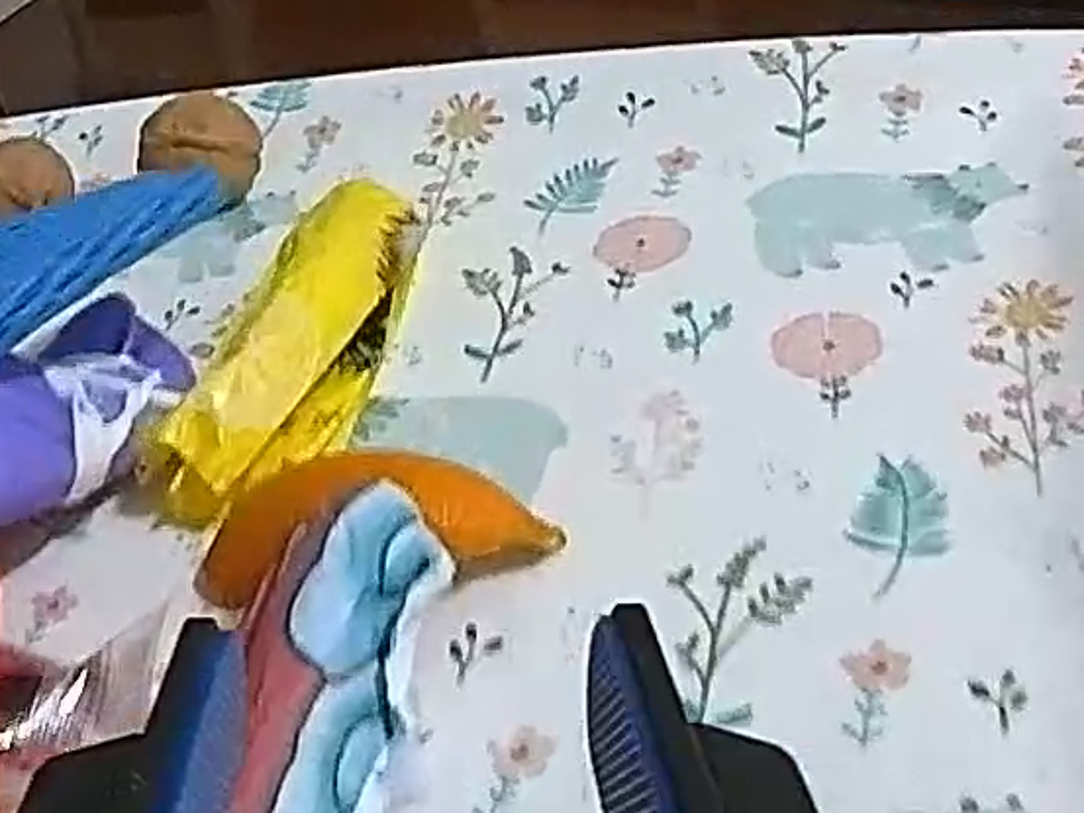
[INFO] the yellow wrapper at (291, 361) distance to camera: 10 inches
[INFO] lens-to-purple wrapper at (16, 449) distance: 9 inches
